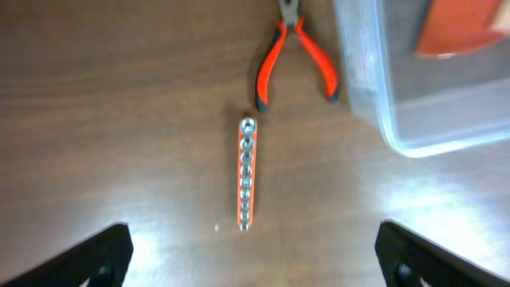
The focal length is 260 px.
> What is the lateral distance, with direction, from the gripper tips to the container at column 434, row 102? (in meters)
Right 0.181 meters
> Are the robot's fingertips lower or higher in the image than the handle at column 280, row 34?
Lower
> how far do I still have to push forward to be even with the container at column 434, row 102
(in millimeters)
181 millimeters
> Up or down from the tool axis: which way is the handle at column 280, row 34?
Up
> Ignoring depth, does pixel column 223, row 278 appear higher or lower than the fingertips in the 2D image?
Lower
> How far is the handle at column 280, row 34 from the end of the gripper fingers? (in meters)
0.196 meters
